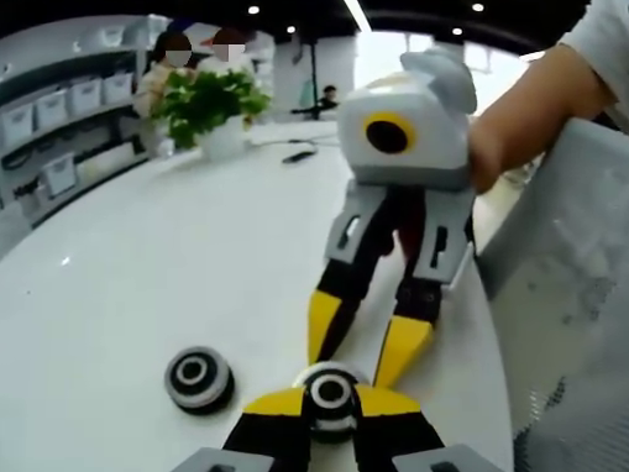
Camera-to-wheel at pixel <330, 398> range (millimeters)? -> 116 mm
Camera-to-point <218, 98> range (millimeters)? -> 623 mm
Camera-to-point <445, 430> range (millimeters)? -> 99 mm
Camera-to-point <518, 227> range (millimeters)? -> 199 mm
Camera-to-point <101, 237> range (millimeters)? -> 346 mm
Camera-to-point <398, 318> range (millimeters)? -> 122 mm
Point <101, 237> to the wheel at pixel <330, 398>, how far (millimeters)? -> 449 mm
